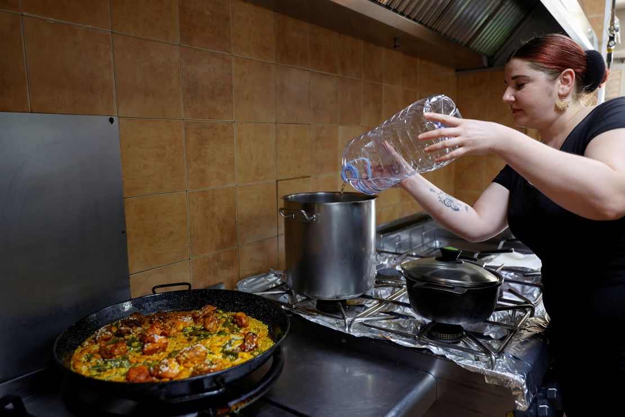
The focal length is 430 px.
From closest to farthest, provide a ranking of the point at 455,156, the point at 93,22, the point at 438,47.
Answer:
the point at 455,156
the point at 93,22
the point at 438,47

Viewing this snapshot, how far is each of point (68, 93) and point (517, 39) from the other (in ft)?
7.82

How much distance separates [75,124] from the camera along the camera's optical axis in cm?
105

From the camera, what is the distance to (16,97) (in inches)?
37.4

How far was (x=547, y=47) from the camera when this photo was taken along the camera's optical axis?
108 centimetres

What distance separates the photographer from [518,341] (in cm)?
110

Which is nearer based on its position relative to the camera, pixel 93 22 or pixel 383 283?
pixel 93 22

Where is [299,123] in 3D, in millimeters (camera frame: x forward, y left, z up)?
(1751, 52, 349)

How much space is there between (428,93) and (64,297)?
2.27m

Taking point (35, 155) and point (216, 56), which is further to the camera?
point (216, 56)

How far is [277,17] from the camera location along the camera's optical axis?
1.59m

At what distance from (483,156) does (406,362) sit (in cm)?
217

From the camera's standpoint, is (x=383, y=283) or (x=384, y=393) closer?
(x=384, y=393)

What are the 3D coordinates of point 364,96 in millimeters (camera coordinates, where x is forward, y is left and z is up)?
(2105, -253, 552)

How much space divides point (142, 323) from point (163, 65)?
0.72 m

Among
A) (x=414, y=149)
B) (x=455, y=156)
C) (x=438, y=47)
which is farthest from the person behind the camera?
(x=438, y=47)

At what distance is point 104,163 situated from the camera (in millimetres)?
1116

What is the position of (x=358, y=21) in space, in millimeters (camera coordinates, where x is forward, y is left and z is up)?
(1702, -185, 744)

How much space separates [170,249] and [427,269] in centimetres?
76

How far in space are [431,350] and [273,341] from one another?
1.24 ft

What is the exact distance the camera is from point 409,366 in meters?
1.07

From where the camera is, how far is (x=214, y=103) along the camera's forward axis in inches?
55.0

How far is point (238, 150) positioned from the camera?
4.91 feet
